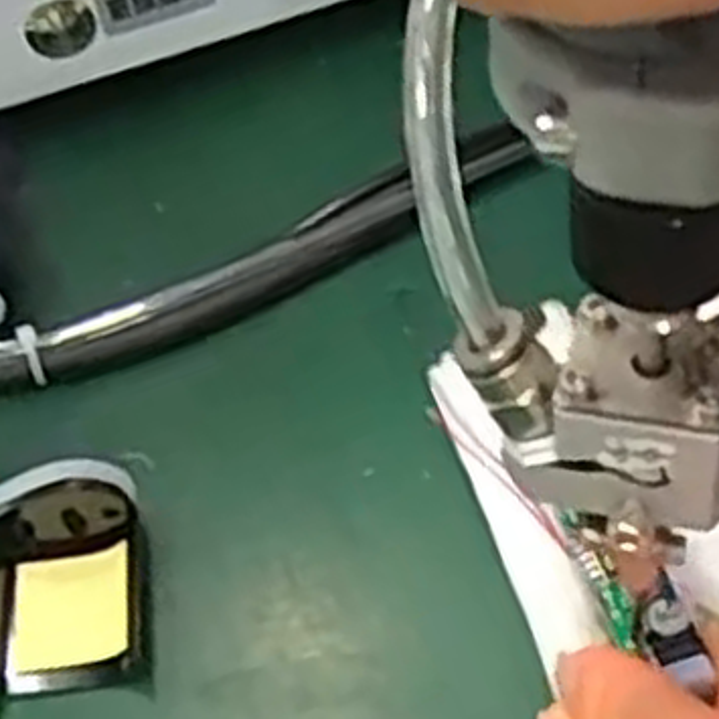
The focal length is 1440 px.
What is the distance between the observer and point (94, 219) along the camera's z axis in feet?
1.312

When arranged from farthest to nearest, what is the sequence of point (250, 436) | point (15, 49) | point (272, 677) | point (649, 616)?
point (15, 49), point (250, 436), point (272, 677), point (649, 616)

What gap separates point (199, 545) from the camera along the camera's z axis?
1.036 feet

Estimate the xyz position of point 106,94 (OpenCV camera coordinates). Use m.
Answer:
(-0.067, -0.070, 0.387)

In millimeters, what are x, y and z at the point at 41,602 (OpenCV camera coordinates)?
(-67, 51, 306)

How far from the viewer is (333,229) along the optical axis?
34.8 cm

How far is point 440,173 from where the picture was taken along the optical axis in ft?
0.665

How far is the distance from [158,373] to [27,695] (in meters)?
0.084

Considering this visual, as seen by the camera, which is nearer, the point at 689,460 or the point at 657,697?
the point at 689,460

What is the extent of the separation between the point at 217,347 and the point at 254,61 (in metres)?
0.092

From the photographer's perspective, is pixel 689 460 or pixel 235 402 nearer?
pixel 689 460

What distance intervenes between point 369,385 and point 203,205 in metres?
0.096

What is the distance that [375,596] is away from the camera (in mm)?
305

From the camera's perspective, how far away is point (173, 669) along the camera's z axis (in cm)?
29.8

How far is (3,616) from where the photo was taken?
30.5 cm

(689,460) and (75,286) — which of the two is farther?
(75,286)

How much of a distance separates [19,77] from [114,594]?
14.5cm

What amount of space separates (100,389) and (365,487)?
6.8cm

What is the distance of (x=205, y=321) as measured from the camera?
346 mm

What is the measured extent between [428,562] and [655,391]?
12.4 centimetres

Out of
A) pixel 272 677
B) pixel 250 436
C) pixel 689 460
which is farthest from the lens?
pixel 250 436

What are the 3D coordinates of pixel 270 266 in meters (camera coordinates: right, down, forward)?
(-0.021, -0.022, 0.346)

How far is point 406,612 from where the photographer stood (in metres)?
0.302
